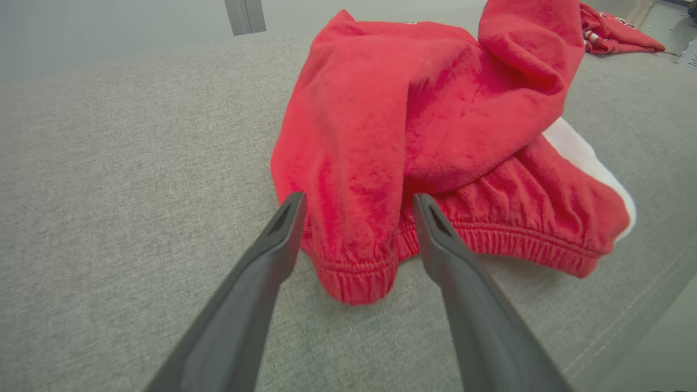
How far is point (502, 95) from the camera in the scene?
156mm

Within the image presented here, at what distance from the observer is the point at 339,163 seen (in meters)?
0.115

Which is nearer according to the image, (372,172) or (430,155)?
(372,172)

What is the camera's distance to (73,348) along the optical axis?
0.106m

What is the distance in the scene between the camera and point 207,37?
59.2cm

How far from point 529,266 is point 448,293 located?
10.5 centimetres

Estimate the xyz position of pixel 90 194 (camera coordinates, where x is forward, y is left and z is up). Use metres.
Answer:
(0.154, 0.156, -0.004)

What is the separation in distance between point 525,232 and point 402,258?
0.060 metres

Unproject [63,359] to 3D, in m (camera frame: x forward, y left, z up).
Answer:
(0.104, 0.121, -0.073)

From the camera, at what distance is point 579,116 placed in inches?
9.14

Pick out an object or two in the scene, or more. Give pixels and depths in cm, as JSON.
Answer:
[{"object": "elastic waistband", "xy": [517, 239], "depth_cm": 12.7}]

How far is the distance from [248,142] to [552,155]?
0.184 m

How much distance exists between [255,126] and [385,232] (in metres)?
0.138

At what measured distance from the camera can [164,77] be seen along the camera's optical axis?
250 millimetres

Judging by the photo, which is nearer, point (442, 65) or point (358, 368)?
point (358, 368)

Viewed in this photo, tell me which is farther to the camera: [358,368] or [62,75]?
[62,75]

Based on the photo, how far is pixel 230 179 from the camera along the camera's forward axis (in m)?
0.165

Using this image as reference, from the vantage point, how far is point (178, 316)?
11.8cm
